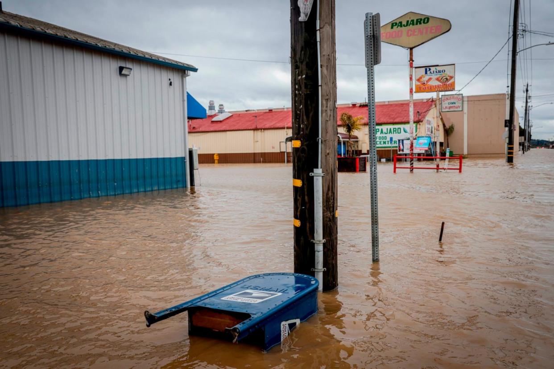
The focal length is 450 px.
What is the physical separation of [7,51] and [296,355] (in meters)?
11.0

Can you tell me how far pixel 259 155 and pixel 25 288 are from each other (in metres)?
41.2

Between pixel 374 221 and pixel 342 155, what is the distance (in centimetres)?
2250

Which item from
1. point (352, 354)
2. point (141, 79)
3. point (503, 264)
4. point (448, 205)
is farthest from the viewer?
point (141, 79)

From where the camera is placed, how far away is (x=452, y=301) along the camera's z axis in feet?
13.5

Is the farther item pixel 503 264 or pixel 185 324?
pixel 503 264

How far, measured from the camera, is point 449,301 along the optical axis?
4133 millimetres

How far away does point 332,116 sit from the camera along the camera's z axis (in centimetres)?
432

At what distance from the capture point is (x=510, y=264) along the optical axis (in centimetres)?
530

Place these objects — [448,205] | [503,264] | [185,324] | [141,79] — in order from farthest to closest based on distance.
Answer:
[141,79], [448,205], [503,264], [185,324]

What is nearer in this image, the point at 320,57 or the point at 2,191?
the point at 320,57

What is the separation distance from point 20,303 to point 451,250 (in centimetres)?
513

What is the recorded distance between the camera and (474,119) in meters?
53.7

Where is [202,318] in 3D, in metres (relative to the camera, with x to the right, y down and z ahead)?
(-0.55, 1.00, 3.34)

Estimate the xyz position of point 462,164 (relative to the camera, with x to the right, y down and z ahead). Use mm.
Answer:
(12510, -1337, 30250)

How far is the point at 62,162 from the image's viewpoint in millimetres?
12227

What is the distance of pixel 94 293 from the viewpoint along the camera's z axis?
446 cm

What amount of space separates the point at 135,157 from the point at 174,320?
37.8 feet

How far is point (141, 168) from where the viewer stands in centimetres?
1481

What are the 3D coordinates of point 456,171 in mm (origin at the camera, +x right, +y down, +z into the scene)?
(8992, -659, 22500)

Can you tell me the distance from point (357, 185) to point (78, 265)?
12261 millimetres

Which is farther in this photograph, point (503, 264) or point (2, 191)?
point (2, 191)

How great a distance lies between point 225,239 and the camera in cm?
700
